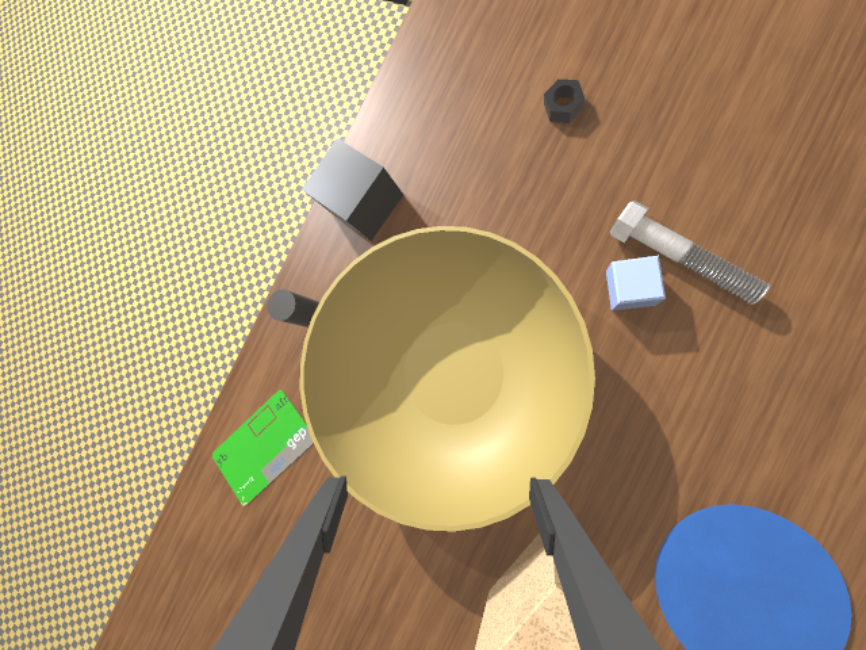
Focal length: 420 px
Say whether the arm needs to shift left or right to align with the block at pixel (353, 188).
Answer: left
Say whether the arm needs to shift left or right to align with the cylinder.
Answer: left
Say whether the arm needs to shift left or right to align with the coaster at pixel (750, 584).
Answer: right
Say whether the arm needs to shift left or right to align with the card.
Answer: left
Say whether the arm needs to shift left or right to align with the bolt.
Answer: right
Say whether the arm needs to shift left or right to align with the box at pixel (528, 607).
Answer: right
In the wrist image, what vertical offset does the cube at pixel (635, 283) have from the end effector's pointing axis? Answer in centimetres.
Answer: up 5.7
